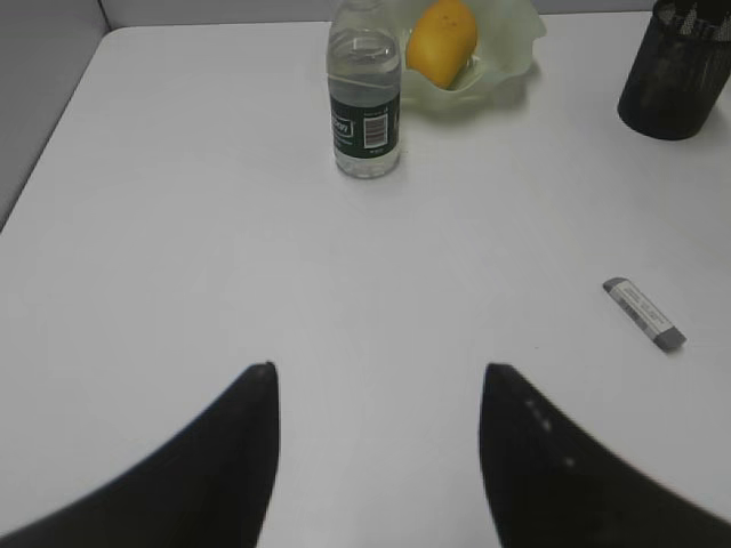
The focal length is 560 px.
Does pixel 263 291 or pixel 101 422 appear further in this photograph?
pixel 263 291

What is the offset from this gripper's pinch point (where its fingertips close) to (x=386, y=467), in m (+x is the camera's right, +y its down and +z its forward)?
(0.010, 0.092, 0.217)

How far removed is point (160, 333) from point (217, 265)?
0.068 meters

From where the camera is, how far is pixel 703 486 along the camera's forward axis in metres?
0.327

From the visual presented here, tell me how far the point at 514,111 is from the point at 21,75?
17.90 inches

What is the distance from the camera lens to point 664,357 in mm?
381

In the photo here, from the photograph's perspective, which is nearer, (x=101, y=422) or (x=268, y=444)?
(x=268, y=444)

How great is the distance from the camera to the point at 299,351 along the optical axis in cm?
38.9

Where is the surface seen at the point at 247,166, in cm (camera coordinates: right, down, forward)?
(-10.7, -8.0, 51.2)

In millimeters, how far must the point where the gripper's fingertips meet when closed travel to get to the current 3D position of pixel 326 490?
235

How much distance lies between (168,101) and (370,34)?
260mm

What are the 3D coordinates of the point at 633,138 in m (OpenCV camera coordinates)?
(0.248, -0.107, 0.525)

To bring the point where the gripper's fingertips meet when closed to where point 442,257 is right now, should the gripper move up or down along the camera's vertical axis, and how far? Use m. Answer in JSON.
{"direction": "up", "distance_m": 0.033}

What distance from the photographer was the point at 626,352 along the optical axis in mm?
384

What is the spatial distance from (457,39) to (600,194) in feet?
0.686

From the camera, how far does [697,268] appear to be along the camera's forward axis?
42.8cm

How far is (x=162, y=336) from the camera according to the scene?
398 mm

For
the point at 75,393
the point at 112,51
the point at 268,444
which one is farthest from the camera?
the point at 112,51

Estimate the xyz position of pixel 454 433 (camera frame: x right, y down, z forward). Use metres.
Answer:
(0.055, 0.111, 0.349)

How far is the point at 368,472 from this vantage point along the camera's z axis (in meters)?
0.336

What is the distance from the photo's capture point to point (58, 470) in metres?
0.340

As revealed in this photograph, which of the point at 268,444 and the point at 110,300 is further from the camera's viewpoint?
the point at 110,300

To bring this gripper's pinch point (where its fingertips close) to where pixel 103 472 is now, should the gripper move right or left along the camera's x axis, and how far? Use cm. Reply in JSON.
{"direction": "left", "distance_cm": 15.9}

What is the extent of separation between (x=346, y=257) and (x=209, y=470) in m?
0.364

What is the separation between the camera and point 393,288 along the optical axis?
42.1cm

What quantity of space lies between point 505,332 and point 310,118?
0.291 metres

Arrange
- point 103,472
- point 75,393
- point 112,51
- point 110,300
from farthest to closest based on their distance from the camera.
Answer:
1. point 112,51
2. point 110,300
3. point 75,393
4. point 103,472
